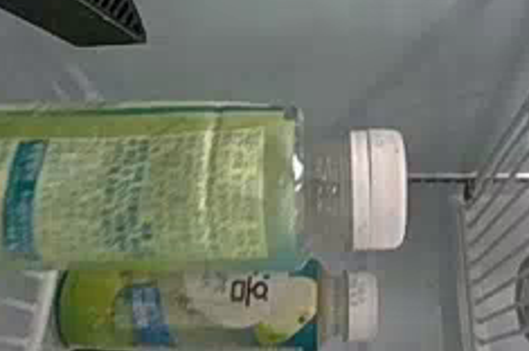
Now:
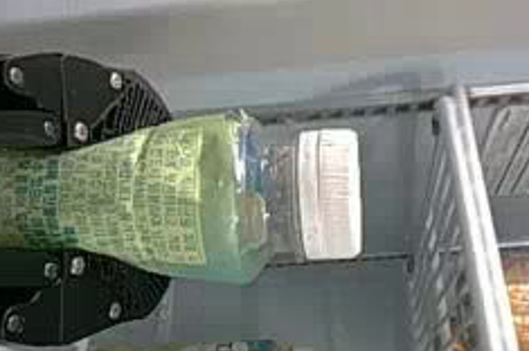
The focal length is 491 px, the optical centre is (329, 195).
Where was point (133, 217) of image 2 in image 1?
moved
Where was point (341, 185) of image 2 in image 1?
moved
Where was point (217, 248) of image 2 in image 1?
moved
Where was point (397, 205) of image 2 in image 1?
[485, 101]
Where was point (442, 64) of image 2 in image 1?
out of view
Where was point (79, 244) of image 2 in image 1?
moved
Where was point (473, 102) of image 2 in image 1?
out of view
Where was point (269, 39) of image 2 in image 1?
out of view
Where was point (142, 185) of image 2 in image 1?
moved
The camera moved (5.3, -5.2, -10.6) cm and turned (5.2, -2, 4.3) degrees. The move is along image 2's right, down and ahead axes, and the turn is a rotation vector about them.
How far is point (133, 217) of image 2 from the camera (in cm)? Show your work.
In image 1: it moved, so can't triangulate
Depth by eye ≈ 13.4 cm
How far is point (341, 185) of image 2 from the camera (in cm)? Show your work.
In image 1: it moved, so can't triangulate
Depth by eye ≈ 13.9 cm
